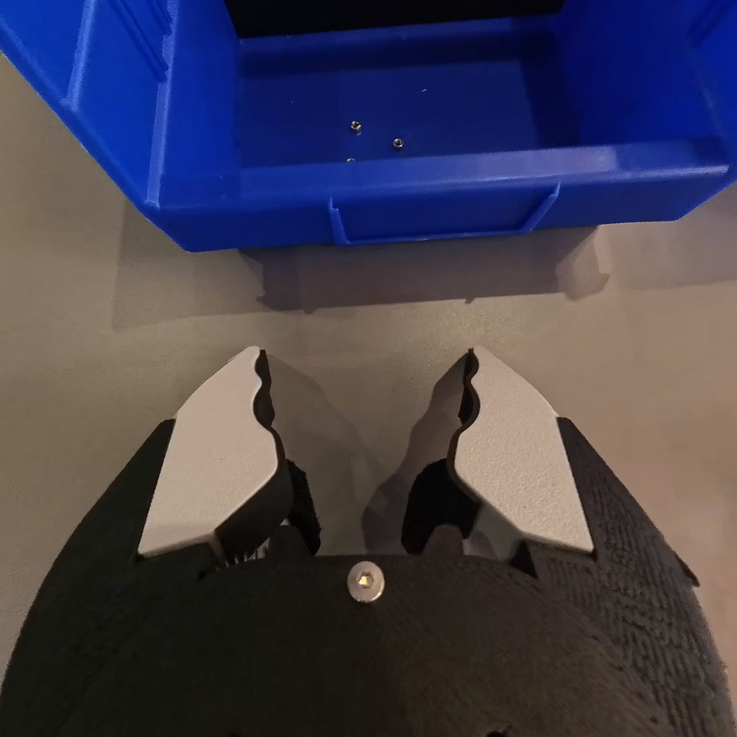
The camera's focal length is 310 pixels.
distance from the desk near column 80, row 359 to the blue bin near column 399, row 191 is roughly 16 centimetres
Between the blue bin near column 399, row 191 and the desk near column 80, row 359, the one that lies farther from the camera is the desk.
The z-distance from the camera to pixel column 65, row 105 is 8 centimetres.
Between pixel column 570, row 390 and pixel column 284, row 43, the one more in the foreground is pixel column 570, row 390.
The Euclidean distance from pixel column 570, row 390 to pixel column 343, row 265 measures 12 centimetres.
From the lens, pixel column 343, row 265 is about 15 centimetres away.
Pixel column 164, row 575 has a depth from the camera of 5 centimetres.
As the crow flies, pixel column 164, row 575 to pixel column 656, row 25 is 24 centimetres.
